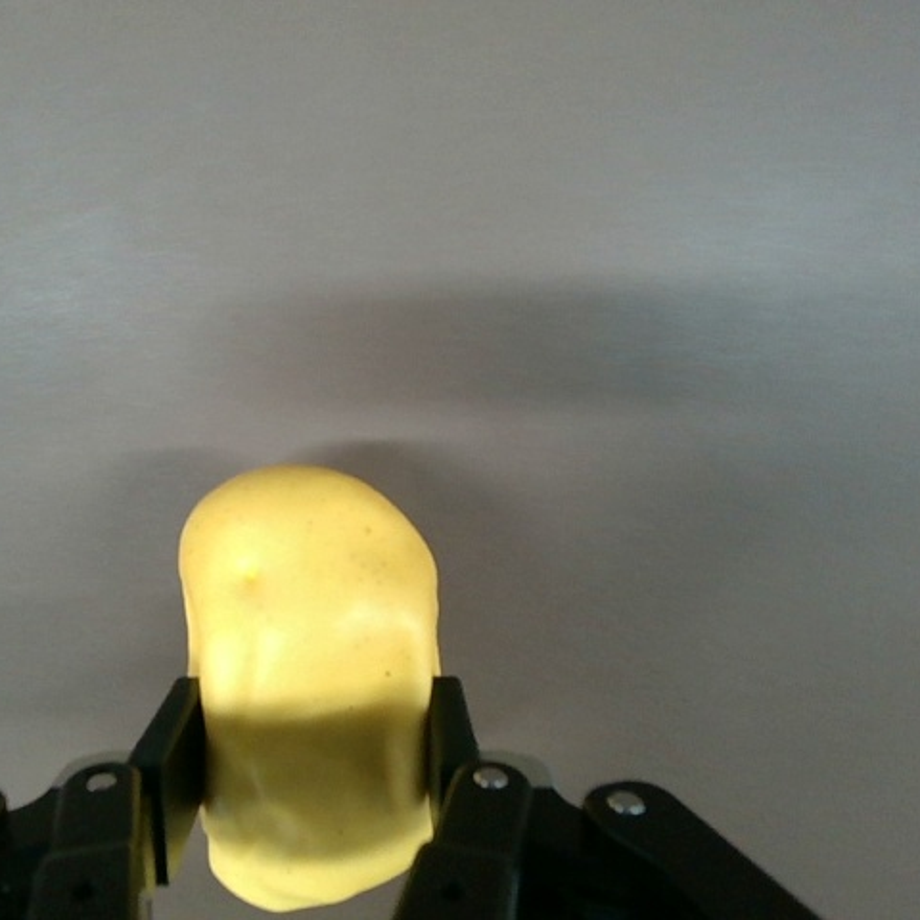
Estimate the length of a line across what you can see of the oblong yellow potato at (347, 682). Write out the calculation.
Real span: about 4.4 cm
Edge pixels: (202, 694), (433, 675)
Span in pixels = sqrt((433 - 202)^2 + (694 - 675)^2) = 232 px
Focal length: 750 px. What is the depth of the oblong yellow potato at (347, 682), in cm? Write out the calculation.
Depth = focal length * real span / span in pixels = 750 * 4.4 / 232 = 14.2 cm
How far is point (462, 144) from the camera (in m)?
0.182
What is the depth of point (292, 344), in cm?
19.0
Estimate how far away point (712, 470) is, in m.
0.200
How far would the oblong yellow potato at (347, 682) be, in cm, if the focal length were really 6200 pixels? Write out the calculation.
Depth = focal length * real span / span in pixels = 6200 * 4.4 / 232 = 117.6 cm
